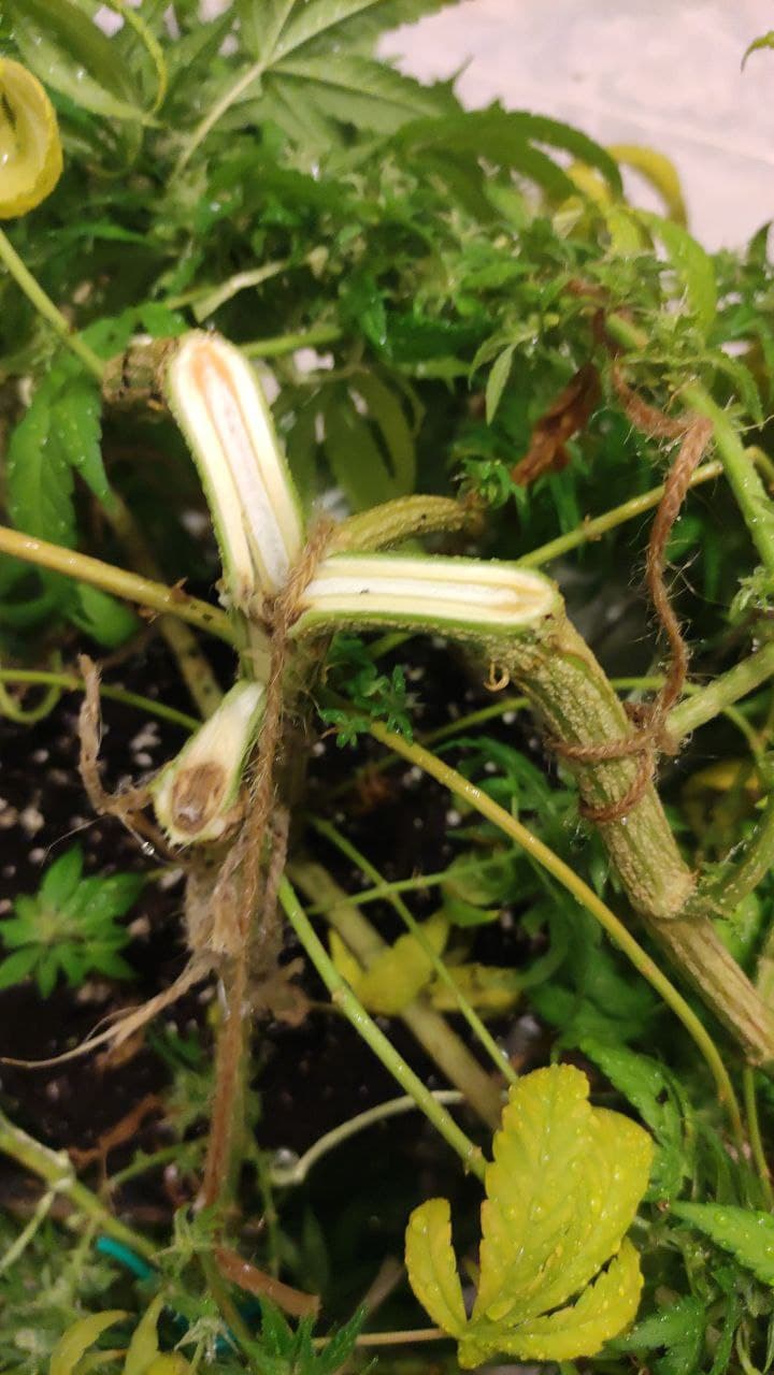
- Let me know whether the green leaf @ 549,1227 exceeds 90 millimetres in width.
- No
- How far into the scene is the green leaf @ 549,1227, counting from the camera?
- 0.285 metres
